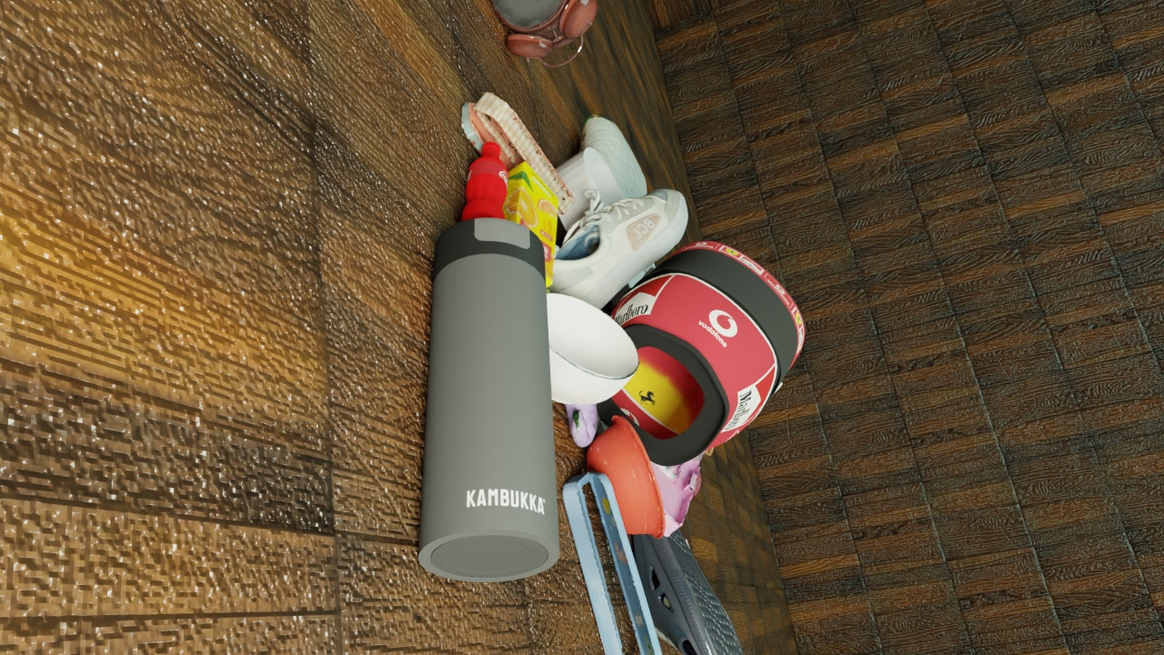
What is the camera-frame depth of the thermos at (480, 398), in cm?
55.7
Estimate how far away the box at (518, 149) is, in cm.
84.5
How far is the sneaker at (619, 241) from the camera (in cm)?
92.7
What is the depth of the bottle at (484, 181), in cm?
73.6
